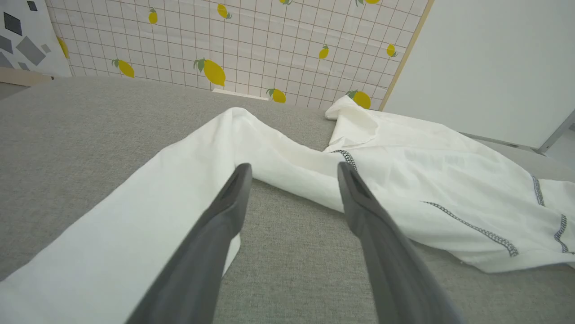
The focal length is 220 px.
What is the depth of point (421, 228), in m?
0.179
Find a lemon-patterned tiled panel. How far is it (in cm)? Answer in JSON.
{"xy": [251, 40], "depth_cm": 76.4}
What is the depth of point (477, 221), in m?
0.203
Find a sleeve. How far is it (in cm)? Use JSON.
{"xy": [135, 225], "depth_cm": 15.7}
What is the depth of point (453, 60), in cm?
94.9
